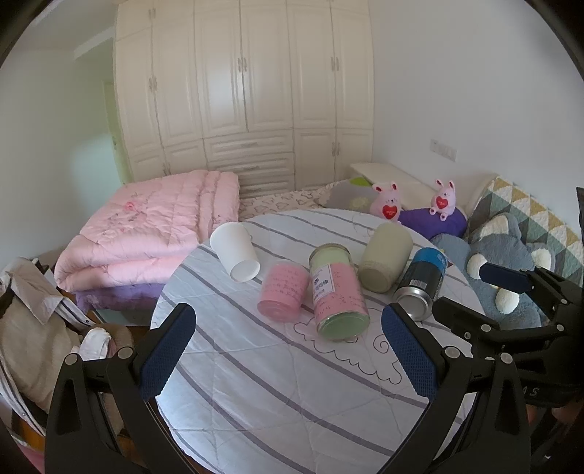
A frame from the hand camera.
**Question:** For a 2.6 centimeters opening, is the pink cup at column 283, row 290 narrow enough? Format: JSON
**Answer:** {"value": false}

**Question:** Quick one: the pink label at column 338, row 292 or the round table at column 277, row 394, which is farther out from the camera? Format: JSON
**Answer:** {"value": "pink label"}

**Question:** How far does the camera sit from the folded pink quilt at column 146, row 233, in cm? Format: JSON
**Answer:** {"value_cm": 77.8}

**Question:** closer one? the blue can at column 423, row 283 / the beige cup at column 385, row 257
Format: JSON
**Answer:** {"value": "blue can"}

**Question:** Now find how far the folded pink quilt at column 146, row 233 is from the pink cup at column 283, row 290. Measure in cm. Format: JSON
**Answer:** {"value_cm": 75.6}

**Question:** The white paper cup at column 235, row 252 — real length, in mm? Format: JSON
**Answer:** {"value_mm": 104}

